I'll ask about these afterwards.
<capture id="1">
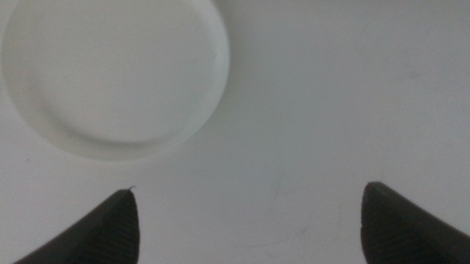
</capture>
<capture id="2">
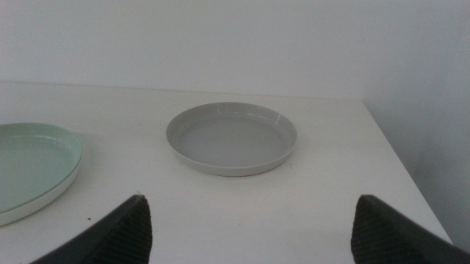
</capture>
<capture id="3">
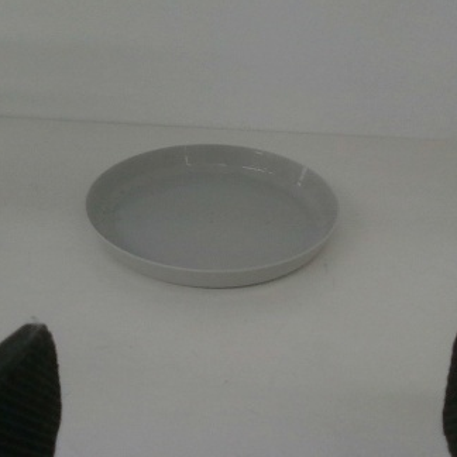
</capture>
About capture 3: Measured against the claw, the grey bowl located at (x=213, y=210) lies left.
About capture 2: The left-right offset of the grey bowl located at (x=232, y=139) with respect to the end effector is 1.0 cm to the left.
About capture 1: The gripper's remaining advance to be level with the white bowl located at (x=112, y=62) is 21.9 cm.
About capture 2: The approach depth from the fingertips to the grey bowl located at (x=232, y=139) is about 34.2 cm.
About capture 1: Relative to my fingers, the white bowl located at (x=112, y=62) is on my left.
